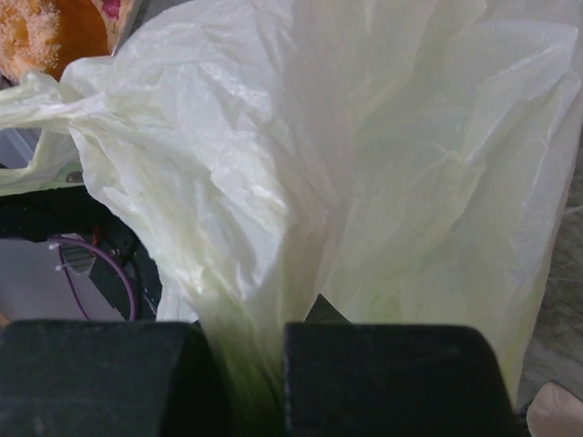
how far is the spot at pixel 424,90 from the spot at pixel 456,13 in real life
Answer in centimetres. 5.3 centimetres.
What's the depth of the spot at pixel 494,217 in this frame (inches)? 9.4 inches.
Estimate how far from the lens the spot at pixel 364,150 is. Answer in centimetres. 25.2 centimetres.
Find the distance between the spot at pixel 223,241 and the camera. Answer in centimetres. 8.6 centimetres.
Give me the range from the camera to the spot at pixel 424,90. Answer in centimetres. 25.0 centimetres.
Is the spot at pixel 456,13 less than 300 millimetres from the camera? Yes.
